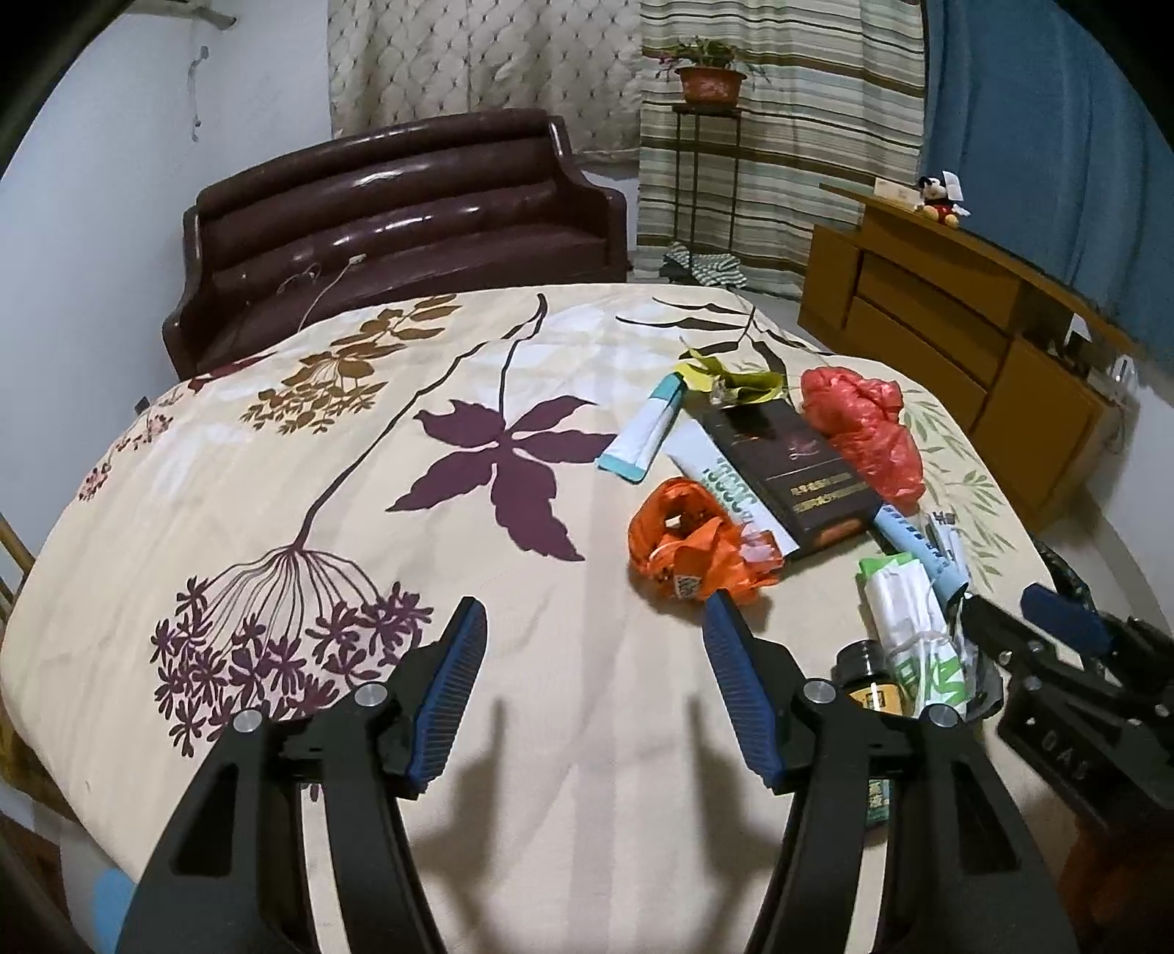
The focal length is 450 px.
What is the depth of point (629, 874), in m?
0.098
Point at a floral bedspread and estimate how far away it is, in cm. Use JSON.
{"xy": [295, 521], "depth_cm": 19.8}
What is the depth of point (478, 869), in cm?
9.8
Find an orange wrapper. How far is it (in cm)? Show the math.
Location: (695, 558)
Endpoints: (638, 510), (756, 592)
Size in pixels = √((756 − 638)² + (592 − 510)²) = 144 px
Actual size ≈ 5.3 cm
Distance = focal length × actual size / size in pixels = 450 × 5.3 / 144 = 16.6 cm
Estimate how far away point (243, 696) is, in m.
0.129
